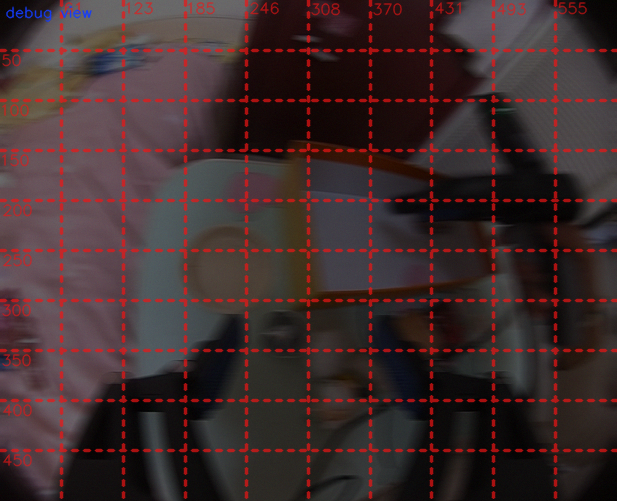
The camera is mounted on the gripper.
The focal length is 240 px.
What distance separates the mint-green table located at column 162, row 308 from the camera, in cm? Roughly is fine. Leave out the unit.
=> 16
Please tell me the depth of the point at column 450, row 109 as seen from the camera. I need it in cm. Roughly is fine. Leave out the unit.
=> 67
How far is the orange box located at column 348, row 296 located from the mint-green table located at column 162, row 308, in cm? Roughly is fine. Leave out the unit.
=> 14
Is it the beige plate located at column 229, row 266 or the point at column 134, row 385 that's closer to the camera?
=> point at column 134, row 385
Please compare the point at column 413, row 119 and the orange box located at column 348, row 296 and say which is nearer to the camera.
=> orange box located at column 348, row 296
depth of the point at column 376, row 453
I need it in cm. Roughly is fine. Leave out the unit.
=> 16
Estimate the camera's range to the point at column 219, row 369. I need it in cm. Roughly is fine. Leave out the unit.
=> 8
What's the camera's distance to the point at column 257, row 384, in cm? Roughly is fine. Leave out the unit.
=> 16
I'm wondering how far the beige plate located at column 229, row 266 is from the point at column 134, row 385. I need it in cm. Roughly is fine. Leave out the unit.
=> 14
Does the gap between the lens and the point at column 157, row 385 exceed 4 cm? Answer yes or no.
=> yes
